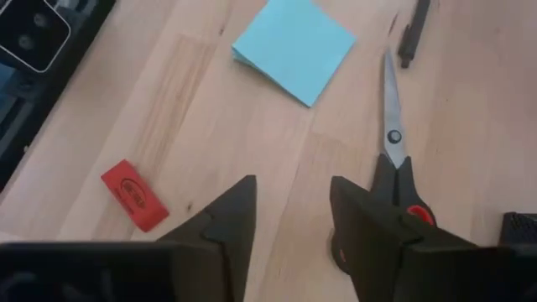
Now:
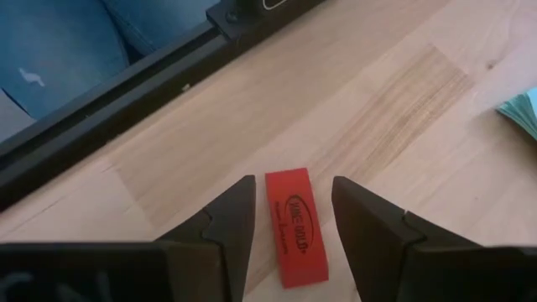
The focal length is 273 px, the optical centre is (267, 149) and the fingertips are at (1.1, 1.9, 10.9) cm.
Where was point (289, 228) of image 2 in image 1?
[129, 199]
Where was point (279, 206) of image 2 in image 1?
[118, 190]
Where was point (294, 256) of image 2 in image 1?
[139, 212]
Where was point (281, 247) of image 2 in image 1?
[129, 211]
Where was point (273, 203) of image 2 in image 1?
[113, 190]
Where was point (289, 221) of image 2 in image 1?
[127, 195]
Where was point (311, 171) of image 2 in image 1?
[133, 158]
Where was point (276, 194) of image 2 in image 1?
[113, 184]
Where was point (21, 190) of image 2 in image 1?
out of view
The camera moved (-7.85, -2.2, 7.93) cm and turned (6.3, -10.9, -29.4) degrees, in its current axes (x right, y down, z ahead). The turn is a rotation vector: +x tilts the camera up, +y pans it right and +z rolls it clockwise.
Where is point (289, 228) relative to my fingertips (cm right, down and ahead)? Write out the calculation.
Same point in image 1: (129, 199)
Lens distortion: small
Corrected for the turn = (129, 199) rotated by (-6.3, 10.9, 29.4) degrees = (173, 167)
Disparity in x = 173 - 289 = -116 px
Pixels from centre = 173 - 267 = -94 px
Depth = (focal length * move right - pixels from centre * move ahead) / disparity = (273 * (-7.85) - (-94) * 7.93) / (-116) = (-2143.05 - (-745.42)) / (-116) = -1397.63 / (-116) = 12.0 cm
Right of the camera = (x - centre x) * depth / focal length = (289 - 267) * 12.0 / 273 = 1.0 cm
Down from the camera = (y - centre y) * depth / focal length = (228 - 149) * 12.0 / 273 = 3.5 cm
From the fingertips = (right, down, depth) - fingertips = (1.0, 3.5, 12.0) - (1.1, 1.9, 10.9) = (-0.1, 1.6, 1.1) cm
Would closing now pinch that exact spot? no
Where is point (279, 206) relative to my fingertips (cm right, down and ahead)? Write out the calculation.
Same point in image 1: (118, 190)
Lens distortion: small
Corrected for the turn = (118, 190) rotated by (-6.3, 10.9, 29.4) degrees = (169, 154)
Disparity in x = 169 - 279 = -110 px
Pixels from centre = 169 - 267 = -98 px
Depth = (focal length * move right - pixels from centre * move ahead) / disparity = (273 * (-7.85) - (-98) * 7.93) / (-110) = (-2143.05 - (-777.14)) / (-110) = -1365.91 / (-110) = 12.4 cm
Right of the camera = (x - centre x) * depth / focal length = (279 - 267) * 12.4 / 273 = 0.5 cm
Down from the camera = (y - centre y) * depth / focal length = (206 - 149) * 12.4 / 273 = 2.6 cm
From the fingertips = (right, down, depth) - fingertips = (0.5, 2.6, 12.4) - (1.1, 1.9, 10.9) = (-0.6, 0.7, 1.5) cm
Would closing now pinch that exact spot? maybe
